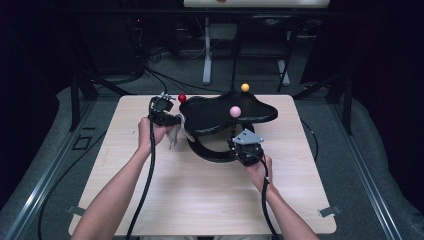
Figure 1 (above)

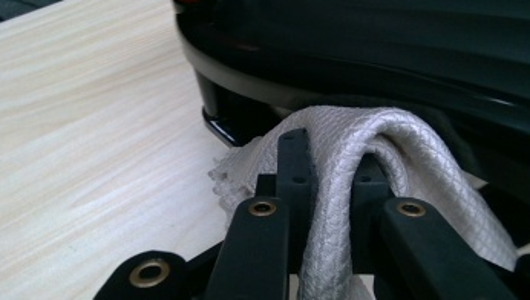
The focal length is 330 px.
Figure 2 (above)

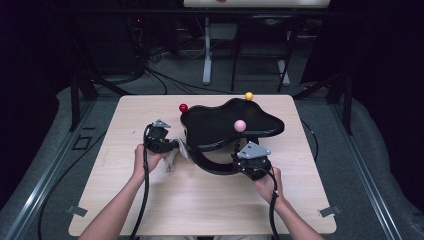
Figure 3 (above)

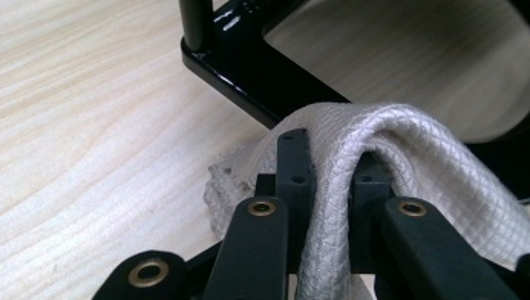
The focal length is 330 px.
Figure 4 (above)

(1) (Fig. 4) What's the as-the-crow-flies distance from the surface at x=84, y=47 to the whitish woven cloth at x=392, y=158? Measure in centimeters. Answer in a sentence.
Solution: My estimate is 18.9 cm.
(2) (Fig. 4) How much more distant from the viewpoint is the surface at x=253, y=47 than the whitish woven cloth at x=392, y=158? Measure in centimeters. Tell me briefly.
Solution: Roughly 10.6 cm farther from the camera.
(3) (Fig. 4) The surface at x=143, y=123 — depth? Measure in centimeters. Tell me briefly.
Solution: 18.3 cm from the camera.
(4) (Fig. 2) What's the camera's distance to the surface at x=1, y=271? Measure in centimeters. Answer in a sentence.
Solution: I'd say 21.5 cm.
